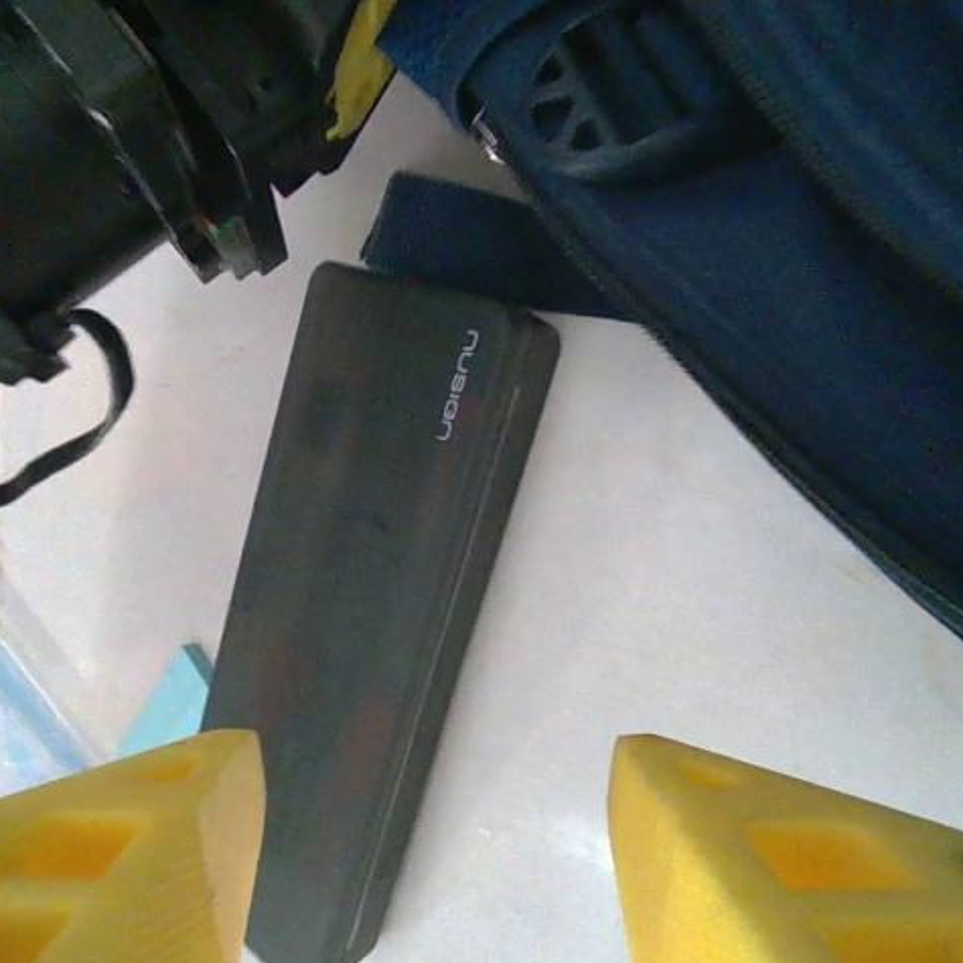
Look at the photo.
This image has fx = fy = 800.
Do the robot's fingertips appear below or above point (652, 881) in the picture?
Above.
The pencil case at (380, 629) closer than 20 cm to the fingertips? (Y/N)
Y.
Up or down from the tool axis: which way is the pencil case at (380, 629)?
Down.
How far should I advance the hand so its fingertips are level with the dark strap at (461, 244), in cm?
Approx. 14.5 cm.
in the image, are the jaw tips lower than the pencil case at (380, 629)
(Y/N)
Y.
